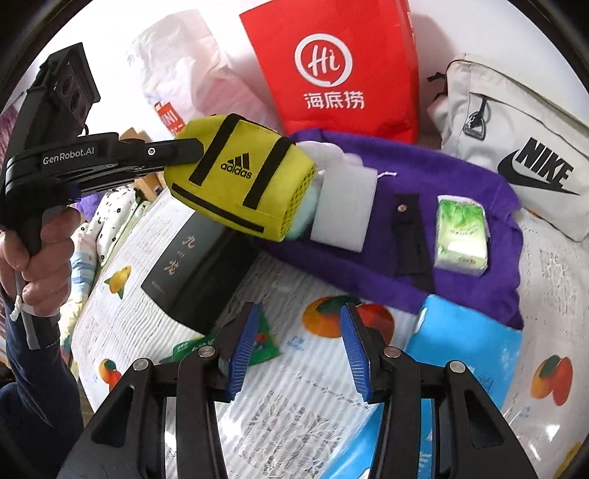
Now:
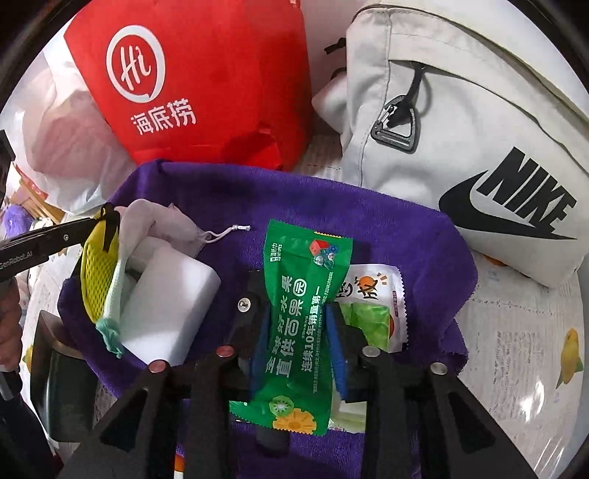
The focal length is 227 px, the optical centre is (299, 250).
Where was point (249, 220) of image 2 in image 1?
[393, 170]
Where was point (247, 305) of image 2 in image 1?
[404, 208]
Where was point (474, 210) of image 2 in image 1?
[515, 172]
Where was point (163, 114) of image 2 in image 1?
[337, 98]
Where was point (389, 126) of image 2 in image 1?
[471, 127]
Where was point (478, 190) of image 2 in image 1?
[515, 160]
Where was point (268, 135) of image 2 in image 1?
[407, 124]
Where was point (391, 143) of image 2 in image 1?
[473, 135]
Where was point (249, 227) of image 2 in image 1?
[395, 174]
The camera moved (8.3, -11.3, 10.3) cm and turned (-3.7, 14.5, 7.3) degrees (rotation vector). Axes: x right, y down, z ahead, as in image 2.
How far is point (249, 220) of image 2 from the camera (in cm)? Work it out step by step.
Same point in image 1: (393, 170)
Lens distortion: too large to triangulate
Depth: about 18.9 cm
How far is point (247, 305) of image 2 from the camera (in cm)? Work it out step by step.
Same point in image 1: (404, 208)
Lens distortion: too large to triangulate
Depth: about 15.0 cm
